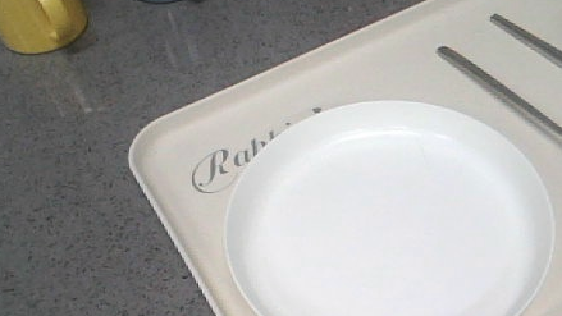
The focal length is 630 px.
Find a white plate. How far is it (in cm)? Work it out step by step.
Position in the image: (389, 225)
Opposite edges: (224, 233), (553, 233)
Apparent size = 553 - 224 = 329 px
True size ≈ 18.2 cm
Depth = focal length · true size / apparent size = 630 · 18.2 / 329 = 34.9 cm
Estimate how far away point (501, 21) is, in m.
0.48
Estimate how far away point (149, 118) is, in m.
0.44
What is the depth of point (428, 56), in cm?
45.8
